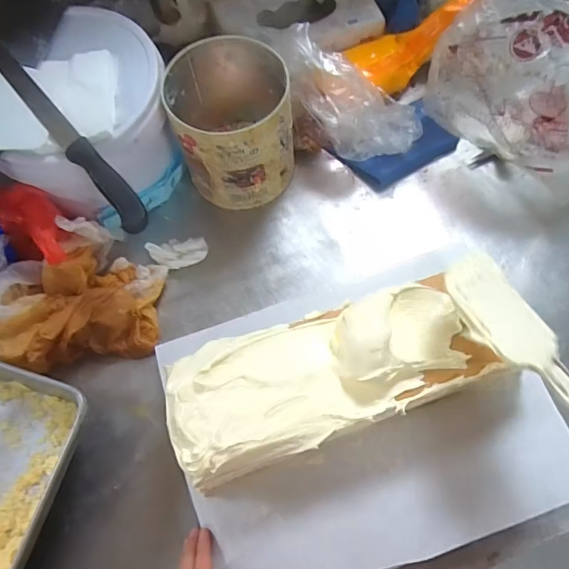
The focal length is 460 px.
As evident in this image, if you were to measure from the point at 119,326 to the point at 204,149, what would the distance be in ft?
0.74

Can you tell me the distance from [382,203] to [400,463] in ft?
1.08

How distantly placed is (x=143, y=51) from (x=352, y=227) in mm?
320

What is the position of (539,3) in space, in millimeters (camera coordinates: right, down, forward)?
(278, -306, 503)

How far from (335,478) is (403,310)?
0.603 feet

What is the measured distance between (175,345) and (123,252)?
0.15 metres

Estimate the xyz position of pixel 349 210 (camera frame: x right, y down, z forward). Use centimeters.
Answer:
(8.7, -9.9, 61.7)

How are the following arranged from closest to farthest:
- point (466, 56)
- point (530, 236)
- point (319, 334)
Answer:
point (319, 334), point (466, 56), point (530, 236)

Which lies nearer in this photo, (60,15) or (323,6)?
(60,15)

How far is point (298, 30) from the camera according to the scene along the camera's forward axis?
0.51 meters

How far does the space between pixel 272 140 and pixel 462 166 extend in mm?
276

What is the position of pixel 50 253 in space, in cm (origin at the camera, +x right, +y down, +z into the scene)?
(-25.6, -3.4, 50.4)

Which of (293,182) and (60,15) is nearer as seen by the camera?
(60,15)

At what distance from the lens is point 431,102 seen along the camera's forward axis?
0.58m

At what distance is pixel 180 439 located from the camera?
0.42m

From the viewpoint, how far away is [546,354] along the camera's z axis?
0.38m

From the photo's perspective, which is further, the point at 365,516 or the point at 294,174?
the point at 294,174

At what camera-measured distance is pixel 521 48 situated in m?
0.48

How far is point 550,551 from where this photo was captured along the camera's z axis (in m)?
1.09

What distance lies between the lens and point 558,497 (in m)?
0.46

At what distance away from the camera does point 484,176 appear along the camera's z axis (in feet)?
2.04

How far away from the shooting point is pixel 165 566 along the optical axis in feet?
1.53

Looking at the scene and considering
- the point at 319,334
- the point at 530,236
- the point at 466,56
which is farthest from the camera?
the point at 530,236
